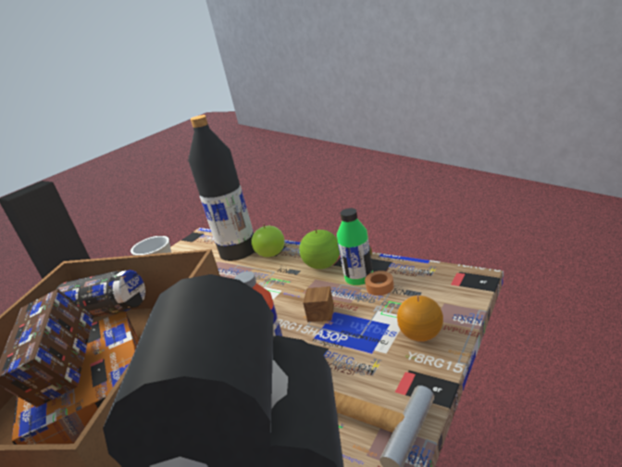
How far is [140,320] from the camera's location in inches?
34.93

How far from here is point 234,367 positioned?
0.291 m

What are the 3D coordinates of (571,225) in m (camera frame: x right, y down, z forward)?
(1.390, -0.042, 2.338)

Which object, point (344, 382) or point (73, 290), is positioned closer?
point (344, 382)

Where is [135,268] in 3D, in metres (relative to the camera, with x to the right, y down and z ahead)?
(-0.324, 0.064, 0.873)

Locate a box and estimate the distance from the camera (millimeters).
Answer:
(44,349), 614 millimeters

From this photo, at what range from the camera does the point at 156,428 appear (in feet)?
0.950

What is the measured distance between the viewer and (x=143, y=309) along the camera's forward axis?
3.006 ft

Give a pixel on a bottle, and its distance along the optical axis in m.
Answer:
(354, 248), 0.816 m

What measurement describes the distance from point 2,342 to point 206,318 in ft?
2.001

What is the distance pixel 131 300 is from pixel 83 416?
0.207 meters

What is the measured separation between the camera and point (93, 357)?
0.714 meters

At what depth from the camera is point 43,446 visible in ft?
1.643

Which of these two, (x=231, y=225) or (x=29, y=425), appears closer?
(x=29, y=425)

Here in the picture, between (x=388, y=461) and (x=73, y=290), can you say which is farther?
(x=73, y=290)

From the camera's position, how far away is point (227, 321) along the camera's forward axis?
325mm

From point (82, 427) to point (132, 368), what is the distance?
0.421 m

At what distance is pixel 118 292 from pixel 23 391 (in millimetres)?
194

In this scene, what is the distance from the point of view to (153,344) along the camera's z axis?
12.14 inches
